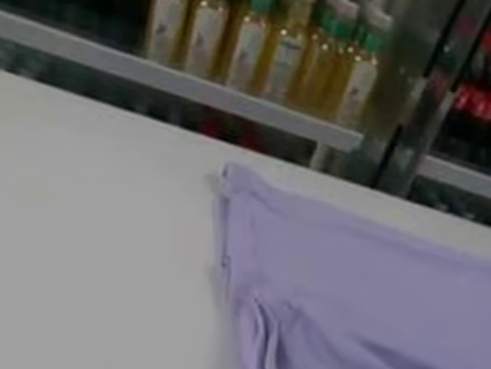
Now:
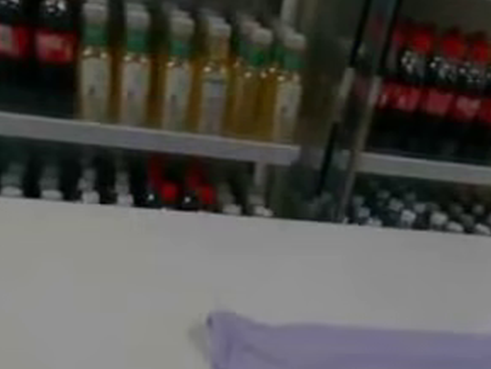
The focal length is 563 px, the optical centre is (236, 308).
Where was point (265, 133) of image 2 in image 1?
[330, 113]
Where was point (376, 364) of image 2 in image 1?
[407, 338]
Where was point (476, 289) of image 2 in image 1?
out of view
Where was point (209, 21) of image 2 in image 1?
out of view
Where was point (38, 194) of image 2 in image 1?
hidden
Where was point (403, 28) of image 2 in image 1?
out of view
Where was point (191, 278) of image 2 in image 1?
[217, 204]
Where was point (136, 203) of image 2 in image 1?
hidden
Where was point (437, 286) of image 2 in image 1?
[489, 281]
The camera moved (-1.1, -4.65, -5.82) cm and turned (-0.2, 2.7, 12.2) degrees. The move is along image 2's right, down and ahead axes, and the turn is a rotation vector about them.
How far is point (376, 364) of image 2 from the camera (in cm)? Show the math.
Match in image 1: (407, 338)
Lens distortion: small
With the camera's turn undone = (407, 338) rotated by (0.2, -2.7, -12.2) degrees = (381, 302)
Disparity in y = 302 - 364 = -62 px
Pixels from centre = 302 - 308 = -6 px
Depth = (focal length * move down - pixels from centre * move ahead) / disparity = (563 * (-4.65) - (-6) * (-5.82)) / (-62) = (-2617.95 - 34.92) / (-62) = -2652.87 / (-62) = 42.8 cm
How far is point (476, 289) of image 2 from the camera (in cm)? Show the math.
Match in image 1: out of view, so can't triangulate
Estimated depth ≈ 55.9 cm
